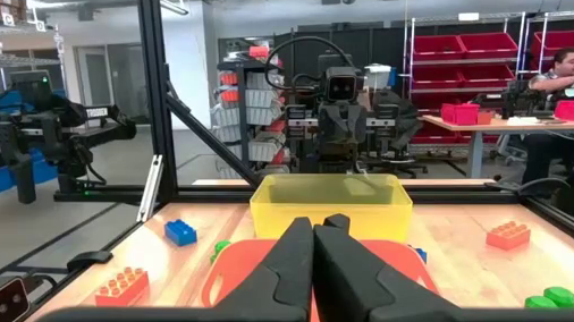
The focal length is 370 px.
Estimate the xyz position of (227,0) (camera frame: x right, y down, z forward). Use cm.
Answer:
(-77.4, -206.8, 473.2)

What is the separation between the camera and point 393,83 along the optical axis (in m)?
3.892

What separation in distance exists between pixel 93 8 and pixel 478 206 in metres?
5.185

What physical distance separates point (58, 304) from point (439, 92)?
12.366 feet

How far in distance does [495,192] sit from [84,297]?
0.744m

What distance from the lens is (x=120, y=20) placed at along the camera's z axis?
4.586 meters

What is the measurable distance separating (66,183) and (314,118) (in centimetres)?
60.3

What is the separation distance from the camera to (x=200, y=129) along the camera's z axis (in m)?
0.780

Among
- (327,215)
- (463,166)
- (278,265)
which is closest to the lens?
(278,265)

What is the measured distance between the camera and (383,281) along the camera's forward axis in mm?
66

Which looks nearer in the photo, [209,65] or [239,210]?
[239,210]

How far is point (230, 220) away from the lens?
67.7cm

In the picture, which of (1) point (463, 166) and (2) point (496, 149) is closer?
(2) point (496, 149)

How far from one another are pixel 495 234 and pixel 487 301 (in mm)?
165

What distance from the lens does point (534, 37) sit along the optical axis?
12.613 ft

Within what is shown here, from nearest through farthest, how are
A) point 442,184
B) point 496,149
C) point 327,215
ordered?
point 327,215 < point 442,184 < point 496,149

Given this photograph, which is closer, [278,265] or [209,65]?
[278,265]

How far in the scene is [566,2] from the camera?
4.364 meters

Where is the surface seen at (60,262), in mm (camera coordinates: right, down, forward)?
(-1109, 497, 1732)

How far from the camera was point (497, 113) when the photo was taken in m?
2.574

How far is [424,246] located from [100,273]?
1.548 feet

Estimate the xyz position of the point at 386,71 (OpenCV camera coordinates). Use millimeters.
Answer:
(933, -841, 3529)

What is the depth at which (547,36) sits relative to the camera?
376.8cm
